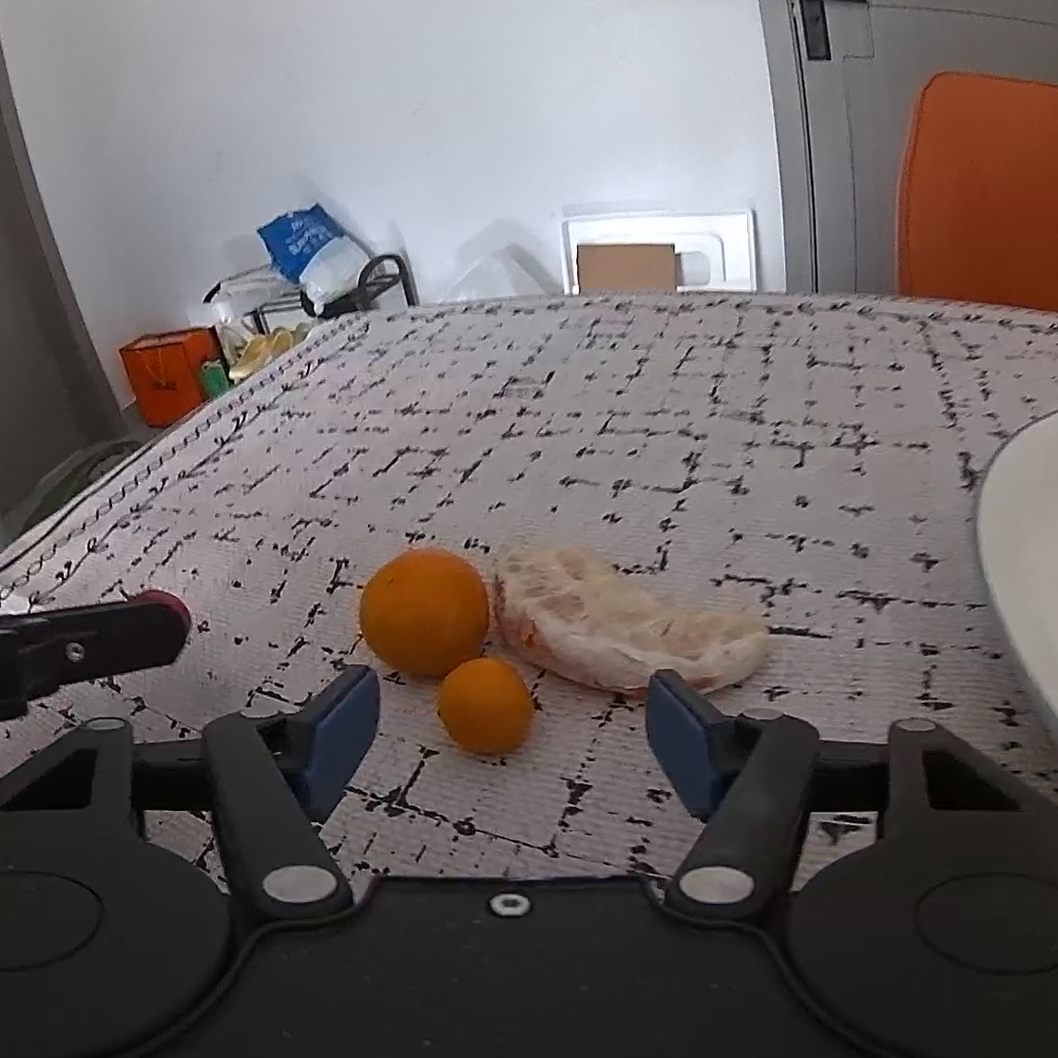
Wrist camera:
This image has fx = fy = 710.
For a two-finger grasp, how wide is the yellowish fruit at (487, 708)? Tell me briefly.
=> Just about 24 mm.
